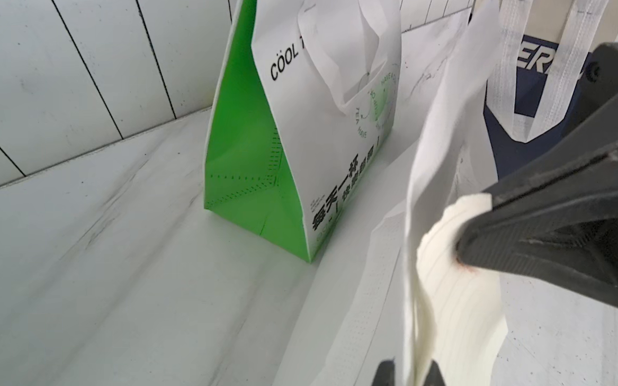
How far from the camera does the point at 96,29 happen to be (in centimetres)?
34.9

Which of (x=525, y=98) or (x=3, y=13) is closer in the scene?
(x=525, y=98)

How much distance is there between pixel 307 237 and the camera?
30.2 cm

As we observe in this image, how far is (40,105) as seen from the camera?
0.372 m

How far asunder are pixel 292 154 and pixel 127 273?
0.175 m

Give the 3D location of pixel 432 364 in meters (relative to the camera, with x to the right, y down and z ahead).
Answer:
(0.030, 0.039, 0.083)

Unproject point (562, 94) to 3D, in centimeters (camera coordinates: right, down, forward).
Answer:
(21.3, -7.8, 25.7)

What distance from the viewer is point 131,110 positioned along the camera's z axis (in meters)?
0.416

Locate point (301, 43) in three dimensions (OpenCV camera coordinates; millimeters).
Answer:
(-2, -82, 212)

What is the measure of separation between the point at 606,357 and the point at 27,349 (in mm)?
465

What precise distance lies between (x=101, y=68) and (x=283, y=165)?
0.213 m

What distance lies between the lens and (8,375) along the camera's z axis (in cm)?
29.1

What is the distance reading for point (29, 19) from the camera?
0.323 metres

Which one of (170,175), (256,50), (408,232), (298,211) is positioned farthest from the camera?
(170,175)

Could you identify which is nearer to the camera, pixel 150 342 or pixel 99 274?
pixel 150 342

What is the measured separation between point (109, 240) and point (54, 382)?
9.5 cm

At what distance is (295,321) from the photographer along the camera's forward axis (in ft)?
1.014

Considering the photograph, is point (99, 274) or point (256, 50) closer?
point (256, 50)

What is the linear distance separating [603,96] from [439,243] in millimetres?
93

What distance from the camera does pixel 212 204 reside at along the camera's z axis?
0.343m

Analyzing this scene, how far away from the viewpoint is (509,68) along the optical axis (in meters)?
0.267

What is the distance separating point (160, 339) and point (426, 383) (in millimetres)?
262

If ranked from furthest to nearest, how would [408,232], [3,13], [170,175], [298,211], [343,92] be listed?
[170,175] > [3,13] > [298,211] > [343,92] > [408,232]
